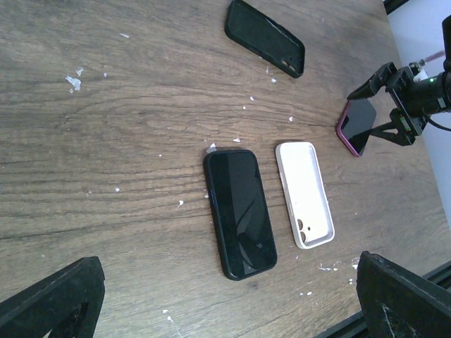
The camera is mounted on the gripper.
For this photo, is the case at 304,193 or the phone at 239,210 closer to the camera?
phone
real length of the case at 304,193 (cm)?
15
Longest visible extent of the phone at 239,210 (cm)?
15
